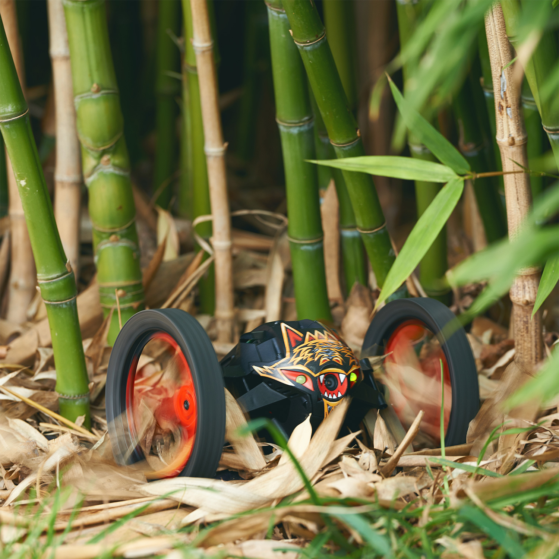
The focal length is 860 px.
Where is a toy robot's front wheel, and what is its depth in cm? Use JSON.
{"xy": [166, 395], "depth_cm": 57.4}
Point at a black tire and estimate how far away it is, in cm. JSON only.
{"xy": [199, 375], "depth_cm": 49.3}
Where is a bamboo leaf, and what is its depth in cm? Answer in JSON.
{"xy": [393, 167], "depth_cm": 51.4}
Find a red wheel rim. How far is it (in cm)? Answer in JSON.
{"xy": [162, 406], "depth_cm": 57.4}
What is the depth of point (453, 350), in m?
0.557
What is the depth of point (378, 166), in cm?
51.5
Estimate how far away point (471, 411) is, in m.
0.559
